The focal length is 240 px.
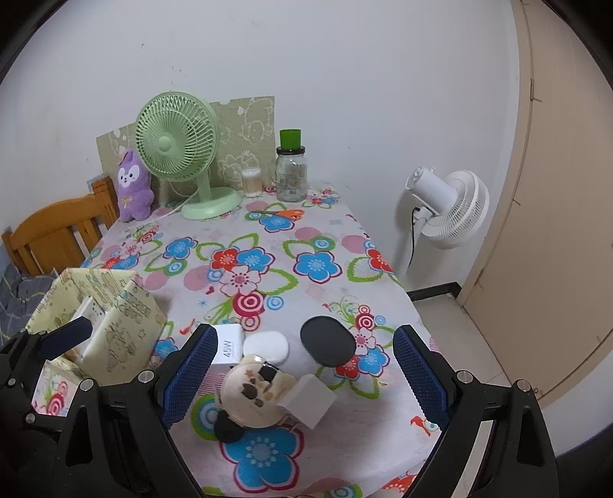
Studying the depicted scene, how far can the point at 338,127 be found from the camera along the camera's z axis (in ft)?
2.059

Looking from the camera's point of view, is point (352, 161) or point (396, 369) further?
point (352, 161)

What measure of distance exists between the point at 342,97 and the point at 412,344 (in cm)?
71.1

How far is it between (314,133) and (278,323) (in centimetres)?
57.1

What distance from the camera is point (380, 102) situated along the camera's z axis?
1.918 ft

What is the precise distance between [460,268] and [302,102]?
3.922 ft

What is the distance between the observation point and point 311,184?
0.708 metres

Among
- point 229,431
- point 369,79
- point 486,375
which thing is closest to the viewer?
point 229,431

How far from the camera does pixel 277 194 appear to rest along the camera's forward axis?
60.1cm

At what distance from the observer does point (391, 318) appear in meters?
0.313

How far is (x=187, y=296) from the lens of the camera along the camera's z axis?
34.5 cm

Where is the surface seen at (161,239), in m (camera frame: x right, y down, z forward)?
(-0.337, -0.054, 0.480)

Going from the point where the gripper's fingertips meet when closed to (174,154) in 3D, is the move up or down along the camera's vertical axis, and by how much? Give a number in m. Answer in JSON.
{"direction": "up", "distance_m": 0.263}

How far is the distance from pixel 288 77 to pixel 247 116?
16.4 centimetres

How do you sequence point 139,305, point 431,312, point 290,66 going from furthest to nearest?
1. point 431,312
2. point 290,66
3. point 139,305

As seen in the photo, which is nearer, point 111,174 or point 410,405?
point 410,405

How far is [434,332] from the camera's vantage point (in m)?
1.114

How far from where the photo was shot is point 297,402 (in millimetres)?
193

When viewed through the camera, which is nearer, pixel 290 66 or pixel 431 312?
pixel 290 66

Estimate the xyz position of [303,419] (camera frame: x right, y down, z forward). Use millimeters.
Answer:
(-1, 147, 186)

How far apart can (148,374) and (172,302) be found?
30.8cm

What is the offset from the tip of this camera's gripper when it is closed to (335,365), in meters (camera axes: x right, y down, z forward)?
(0.033, 0.078, 0.116)

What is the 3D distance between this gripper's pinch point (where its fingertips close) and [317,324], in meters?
0.164

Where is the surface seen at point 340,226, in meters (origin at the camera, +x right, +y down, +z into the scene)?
(0.077, -0.079, 0.507)

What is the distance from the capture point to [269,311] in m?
0.326

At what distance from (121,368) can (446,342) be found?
52.91 inches

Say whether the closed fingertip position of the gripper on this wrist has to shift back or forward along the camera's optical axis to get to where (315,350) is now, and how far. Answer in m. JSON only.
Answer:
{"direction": "forward", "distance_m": 0.130}
